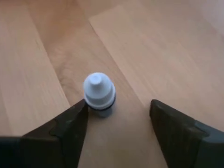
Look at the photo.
Distance of the white-capped food coloring bottle at [98, 93] from the gripper fingertips? -> roughly 35 mm
